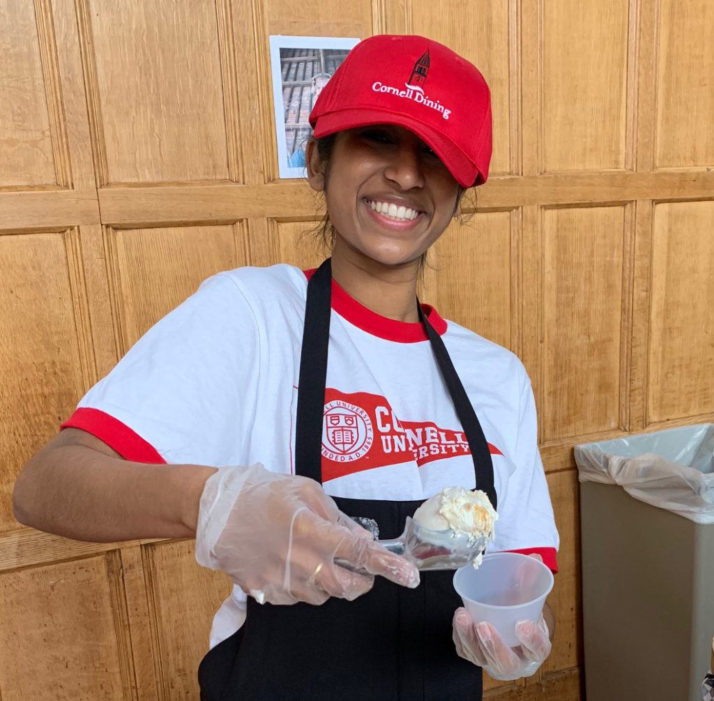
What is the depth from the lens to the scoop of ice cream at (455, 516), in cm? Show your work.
Edges: (417, 509), (496, 520)
Actual span across the line of sight ≈ 9.2 cm
Apparent span = √((496 - 417)² + (520 - 509)²) = 80 px
Focal length ≈ 680 px
Depth = focal length × actual span / apparent span = 680 × 9.2 / 80 = 78.2 cm
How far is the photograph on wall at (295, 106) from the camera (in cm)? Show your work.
Edges: (309, 37), (303, 178)
Actual span across the line of sight ≈ 35.1 cm
Apparent span = √((309 - 303)² + (178 - 37)²) = 141 px
Depth = focal length × actual span / apparent span = 680 × 35.1 / 141 = 169.3 cm
